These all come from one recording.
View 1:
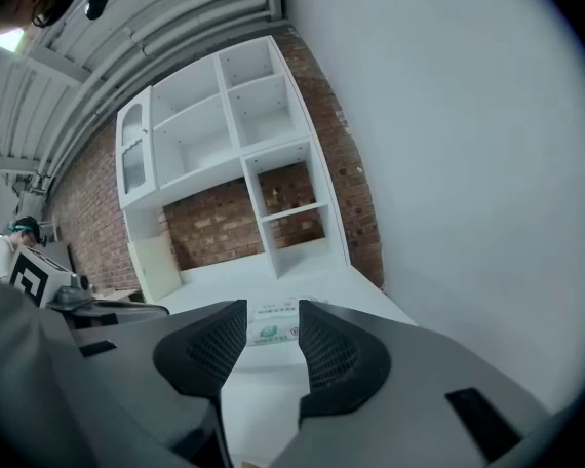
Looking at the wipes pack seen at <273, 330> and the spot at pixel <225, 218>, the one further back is the spot at pixel <225, 218>.
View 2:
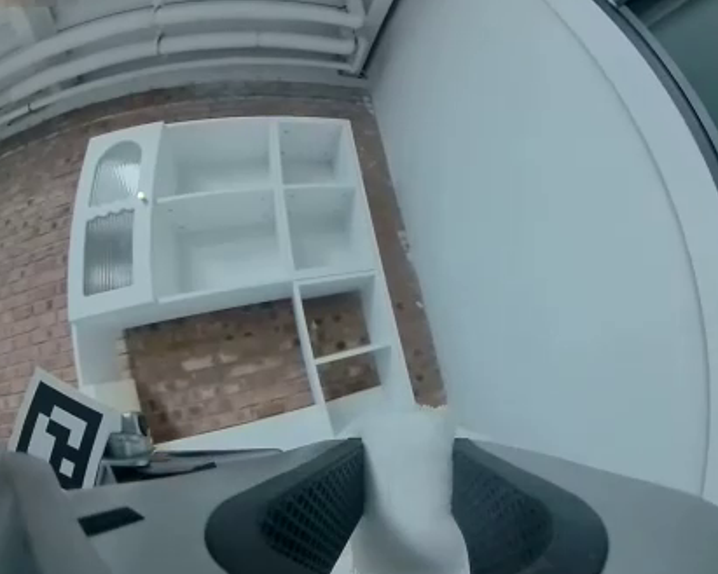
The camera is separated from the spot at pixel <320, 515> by 7 cm.
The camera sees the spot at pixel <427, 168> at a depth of 108 cm.
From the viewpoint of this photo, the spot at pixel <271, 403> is 97 cm away.
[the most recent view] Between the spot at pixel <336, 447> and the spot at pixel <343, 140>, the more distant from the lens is the spot at pixel <343, 140>.
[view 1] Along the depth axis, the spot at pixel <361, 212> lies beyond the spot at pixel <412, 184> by 34 cm.
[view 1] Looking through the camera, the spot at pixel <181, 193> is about 67 cm away.
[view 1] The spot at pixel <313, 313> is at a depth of 9 cm.
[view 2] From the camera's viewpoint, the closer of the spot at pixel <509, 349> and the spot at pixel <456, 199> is the spot at pixel <509, 349>.
